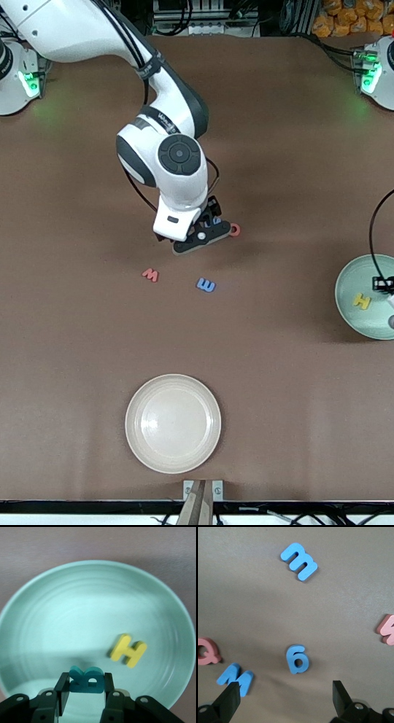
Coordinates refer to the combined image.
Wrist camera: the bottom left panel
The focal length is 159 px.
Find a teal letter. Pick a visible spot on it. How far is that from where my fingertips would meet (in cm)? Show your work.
Where the fingertips would meet: pixel (86, 686), depth ≈ 16.4 cm
Teal letter: pixel (86, 678), depth ≈ 14.8 cm
Forward = object depth - fingertip depth = 14.8 - 16.4 = -1.6 cm
Right of the fingertips ≈ 0.1 cm
Down from the fingertips ≈ -1.4 cm
Distance = √(forward² + right² + down²) = √((-1.6)² + 0.1² + (-1.4)²) = 2.1 cm
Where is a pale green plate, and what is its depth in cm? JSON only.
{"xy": [46, 620], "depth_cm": 16.5}
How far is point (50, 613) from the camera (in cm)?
16.2
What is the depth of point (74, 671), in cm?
14.7
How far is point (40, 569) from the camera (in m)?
0.153
